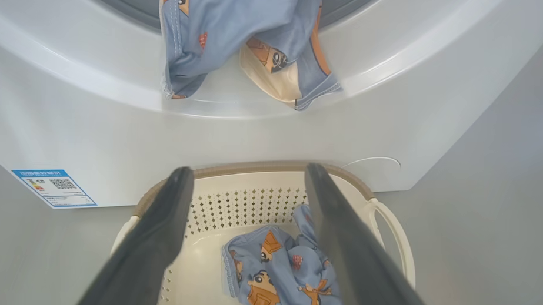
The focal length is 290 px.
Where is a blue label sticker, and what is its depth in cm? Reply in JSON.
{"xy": [52, 184], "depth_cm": 36.4}
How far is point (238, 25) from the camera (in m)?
0.189
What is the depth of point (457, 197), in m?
0.456
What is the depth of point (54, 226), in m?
0.420
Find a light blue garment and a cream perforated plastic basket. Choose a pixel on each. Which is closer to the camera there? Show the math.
Light blue garment: at (246, 5), depth ~ 18.7 cm
Cream perforated plastic basket: at (248, 194), depth ~ 38.6 cm
Comparison: 18.7 < 38.6
Answer: light blue garment
